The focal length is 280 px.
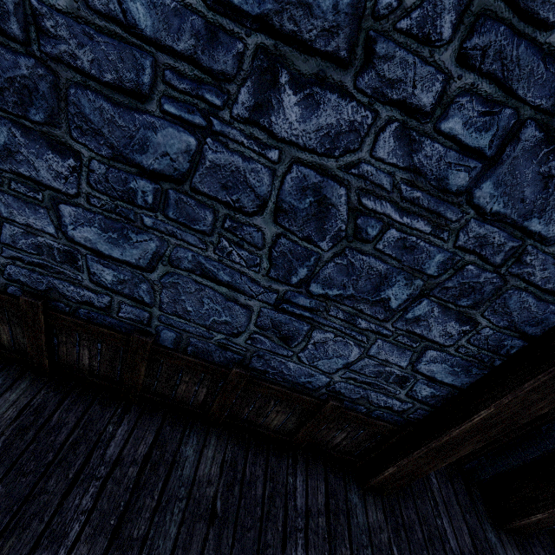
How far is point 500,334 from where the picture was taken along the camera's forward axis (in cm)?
218

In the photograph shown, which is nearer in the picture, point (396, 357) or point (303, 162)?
point (303, 162)

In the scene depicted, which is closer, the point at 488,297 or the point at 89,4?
the point at 89,4

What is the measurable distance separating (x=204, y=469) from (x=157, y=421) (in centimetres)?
71

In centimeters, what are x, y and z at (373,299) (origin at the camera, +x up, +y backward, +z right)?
(-17, -210, 72)

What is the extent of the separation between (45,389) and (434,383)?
3.83 m

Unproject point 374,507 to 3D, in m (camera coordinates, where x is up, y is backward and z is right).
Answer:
(-2.69, -3.24, 1.13)

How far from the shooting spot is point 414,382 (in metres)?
2.59

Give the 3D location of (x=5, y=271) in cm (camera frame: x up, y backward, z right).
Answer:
(5, -226, -222)

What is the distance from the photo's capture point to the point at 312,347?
2.44 metres

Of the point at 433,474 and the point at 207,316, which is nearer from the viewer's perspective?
the point at 207,316

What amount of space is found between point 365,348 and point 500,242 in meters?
1.23

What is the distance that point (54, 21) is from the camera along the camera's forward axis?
1.34 m

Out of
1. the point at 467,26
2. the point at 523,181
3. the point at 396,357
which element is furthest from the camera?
the point at 396,357

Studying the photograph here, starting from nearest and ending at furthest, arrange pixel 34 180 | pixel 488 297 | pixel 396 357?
pixel 34 180 < pixel 488 297 < pixel 396 357

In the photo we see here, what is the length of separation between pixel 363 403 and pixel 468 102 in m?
2.60

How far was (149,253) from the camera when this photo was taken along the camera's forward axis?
204 centimetres

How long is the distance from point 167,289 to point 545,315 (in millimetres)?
2857

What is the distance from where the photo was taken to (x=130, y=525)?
235cm

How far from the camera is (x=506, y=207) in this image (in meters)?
1.64

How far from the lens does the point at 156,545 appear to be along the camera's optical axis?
7.59 ft

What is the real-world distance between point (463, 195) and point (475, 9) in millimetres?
837

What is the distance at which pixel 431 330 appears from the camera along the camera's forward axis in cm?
222
